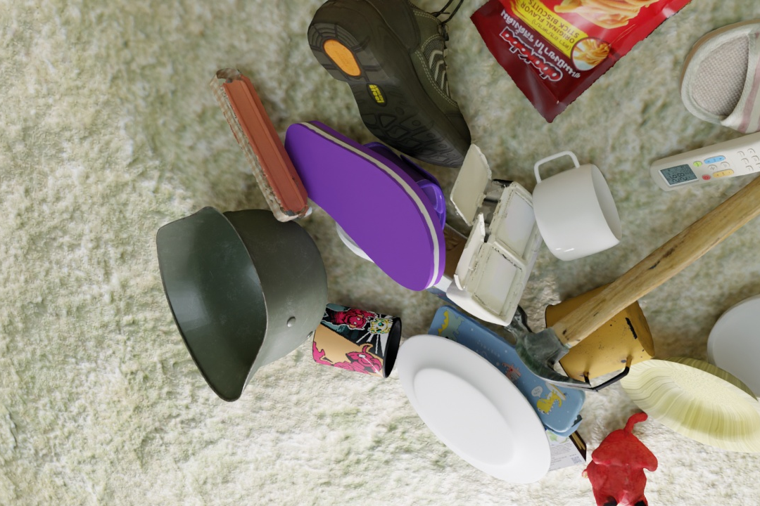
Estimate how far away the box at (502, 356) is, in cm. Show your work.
Edges: (432, 322), (580, 421)
Real span parallel to the image plane ≈ 21.9 cm
Span in pixels = √((580 − 432)² + (421 − 322)²) = 178 px
Focal length ≈ 650 px
Depth = focal length × real span / span in pixels = 650 × 21.9 / 178 = 80.0 cm
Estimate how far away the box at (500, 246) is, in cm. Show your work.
Edges: (478, 146), (471, 314)
Real span parallel to the image plane ≈ 17.4 cm
Span in pixels = √((478 − 471)² + (314 − 146)²) = 168 px
Depth = focal length × real span / span in pixels = 650 × 17.4 / 168 = 67.3 cm
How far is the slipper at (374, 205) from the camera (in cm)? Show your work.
Edges: (290, 125), (442, 276)
Real span parallel to the image plane ≈ 23.7 cm
Span in pixels = √((442 − 290)² + (276 − 125)²) = 214 px
Depth = focal length × real span / span in pixels = 650 × 23.7 / 214 = 72.0 cm
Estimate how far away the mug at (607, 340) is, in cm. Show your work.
Edges: (559, 361), (650, 329)
Real span parallel to the image plane ≈ 11.1 cm
Span in pixels = √((650 − 559)² + (361 − 329)²) = 96 px
Depth = focal length × real span / span in pixels = 650 × 11.1 / 96 = 75.2 cm
